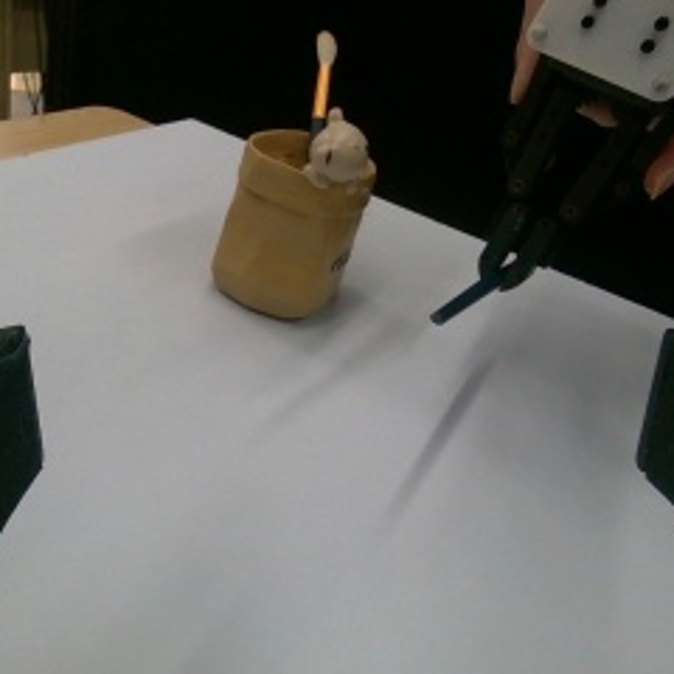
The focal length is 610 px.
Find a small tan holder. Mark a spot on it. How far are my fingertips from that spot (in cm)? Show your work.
Where the fingertips would meet: at (326, 377), depth ≈ 11.4 cm
Small tan holder: at (290, 231), depth ≈ 29.6 cm
Forward = object depth − fingertip depth = 29.6 − 11.4 = 18.2 cm
Right of the fingertips ≈ -0.2 cm
Down from the fingertips ≈ -5.9 cm
Total distance = √(forward² + right² + down²) = √(18.2² + (-0.2)² + (-5.9)²) = 19.1 cm
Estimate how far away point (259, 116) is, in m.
1.236
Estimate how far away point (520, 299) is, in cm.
41.2
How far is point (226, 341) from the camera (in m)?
0.297
